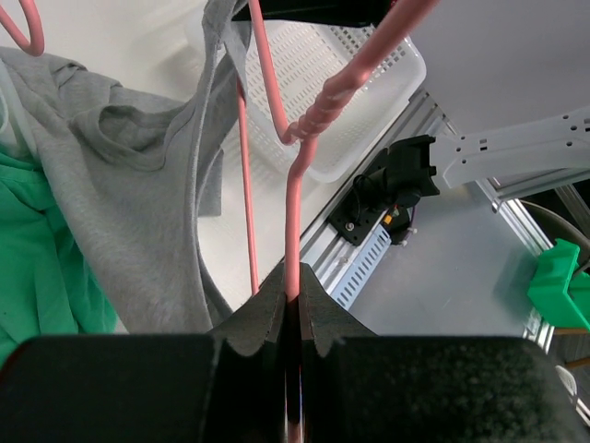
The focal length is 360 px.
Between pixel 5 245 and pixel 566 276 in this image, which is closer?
pixel 5 245

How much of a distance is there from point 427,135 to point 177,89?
35.1 cm

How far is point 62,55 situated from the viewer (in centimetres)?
43.4

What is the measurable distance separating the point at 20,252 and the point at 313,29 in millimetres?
574

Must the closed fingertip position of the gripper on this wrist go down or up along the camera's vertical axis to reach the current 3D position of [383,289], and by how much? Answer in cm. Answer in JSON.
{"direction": "down", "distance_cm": 8.5}

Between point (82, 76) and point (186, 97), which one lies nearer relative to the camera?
point (82, 76)

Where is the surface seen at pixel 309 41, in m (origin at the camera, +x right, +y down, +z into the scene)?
(0.022, -0.328, 0.635)

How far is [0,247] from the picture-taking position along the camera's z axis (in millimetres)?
296

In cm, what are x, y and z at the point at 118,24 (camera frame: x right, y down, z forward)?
(-23.8, -27.0, 47.8)

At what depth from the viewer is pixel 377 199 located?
57.2 cm

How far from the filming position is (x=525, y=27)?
58.7 cm

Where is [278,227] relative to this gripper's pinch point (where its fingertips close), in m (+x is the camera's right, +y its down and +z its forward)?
(-0.025, -0.017, 0.378)

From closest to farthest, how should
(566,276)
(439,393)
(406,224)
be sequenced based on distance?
1. (439,393)
2. (406,224)
3. (566,276)

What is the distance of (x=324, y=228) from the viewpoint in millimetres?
566

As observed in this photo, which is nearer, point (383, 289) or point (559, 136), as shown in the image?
point (559, 136)

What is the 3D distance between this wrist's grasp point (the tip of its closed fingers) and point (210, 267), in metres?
0.34

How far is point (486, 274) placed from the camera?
73.6 cm

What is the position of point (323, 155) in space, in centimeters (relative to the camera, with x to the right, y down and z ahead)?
(3.9, -10.5, 53.3)

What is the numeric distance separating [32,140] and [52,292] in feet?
0.42

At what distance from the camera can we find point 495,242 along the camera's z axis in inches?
30.54

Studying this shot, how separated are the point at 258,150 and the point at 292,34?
0.24 metres

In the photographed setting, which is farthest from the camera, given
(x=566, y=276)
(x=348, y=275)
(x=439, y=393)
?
(x=566, y=276)

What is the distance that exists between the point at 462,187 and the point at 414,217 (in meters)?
0.17

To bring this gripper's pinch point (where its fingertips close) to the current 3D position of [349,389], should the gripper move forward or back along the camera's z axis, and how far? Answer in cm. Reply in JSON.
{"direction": "back", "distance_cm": 11.6}

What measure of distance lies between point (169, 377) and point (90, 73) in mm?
490

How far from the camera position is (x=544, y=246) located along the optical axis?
86.6 cm

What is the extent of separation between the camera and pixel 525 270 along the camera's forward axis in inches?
31.68
